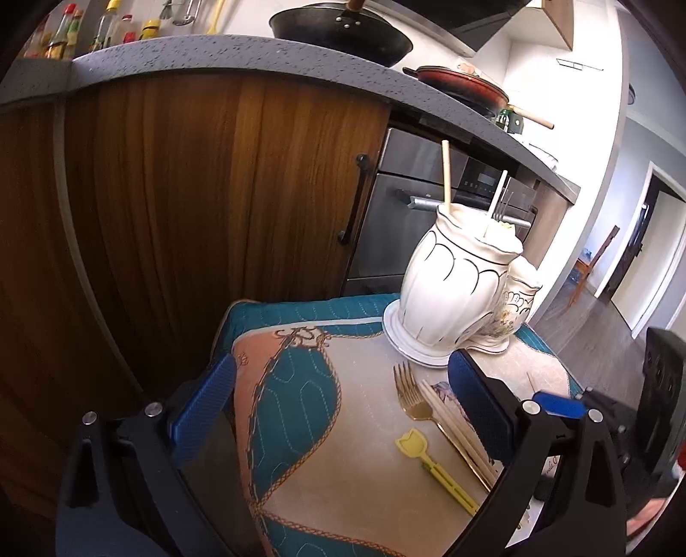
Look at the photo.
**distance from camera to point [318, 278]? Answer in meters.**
approximately 0.473 m

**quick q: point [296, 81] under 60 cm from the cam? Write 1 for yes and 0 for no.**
1

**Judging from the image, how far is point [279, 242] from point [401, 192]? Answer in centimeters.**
approximately 22.3 cm

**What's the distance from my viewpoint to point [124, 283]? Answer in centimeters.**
approximately 30.9 cm

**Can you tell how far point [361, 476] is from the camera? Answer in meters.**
approximately 0.156 m

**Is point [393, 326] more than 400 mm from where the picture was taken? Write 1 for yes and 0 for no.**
0

